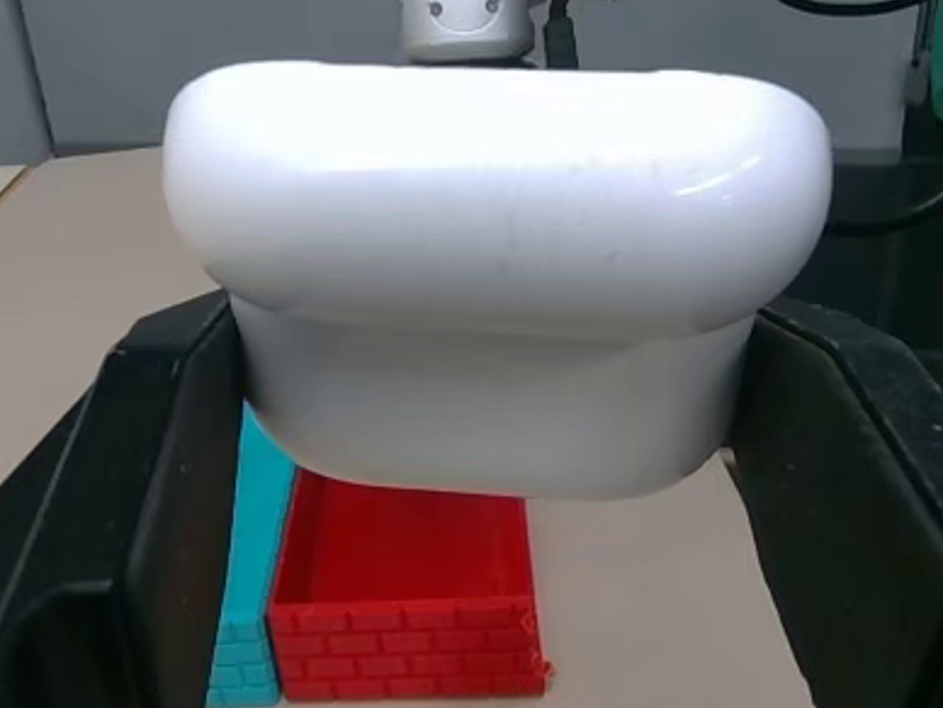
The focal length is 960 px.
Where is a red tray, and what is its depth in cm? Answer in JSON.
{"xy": [368, 616], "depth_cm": 24.0}
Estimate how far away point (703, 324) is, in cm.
7.6
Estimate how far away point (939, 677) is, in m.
0.061
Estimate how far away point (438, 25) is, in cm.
33.8
